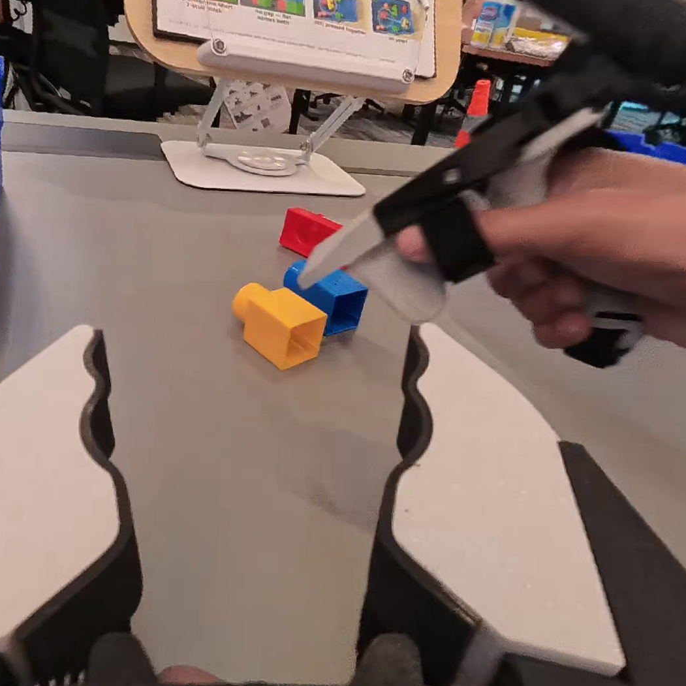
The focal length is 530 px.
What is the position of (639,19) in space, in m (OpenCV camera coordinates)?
(0.102, -0.114, 0.211)

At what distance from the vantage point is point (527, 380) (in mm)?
370

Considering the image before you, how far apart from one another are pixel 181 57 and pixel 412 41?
0.24 metres

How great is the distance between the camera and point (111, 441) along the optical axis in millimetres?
102

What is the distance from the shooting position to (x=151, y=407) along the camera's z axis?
0.849ft

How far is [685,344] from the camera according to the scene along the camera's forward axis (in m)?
0.25

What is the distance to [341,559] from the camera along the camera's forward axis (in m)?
0.21

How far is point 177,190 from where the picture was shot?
20.67 inches

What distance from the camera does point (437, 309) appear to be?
0.26 m

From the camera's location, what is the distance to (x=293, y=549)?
8.38 inches

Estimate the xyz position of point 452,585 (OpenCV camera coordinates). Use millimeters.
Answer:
(13, 31, 67)

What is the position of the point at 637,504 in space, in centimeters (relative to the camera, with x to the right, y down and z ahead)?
(14.7, 8.4, 29.3)

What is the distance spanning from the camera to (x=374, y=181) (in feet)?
2.29
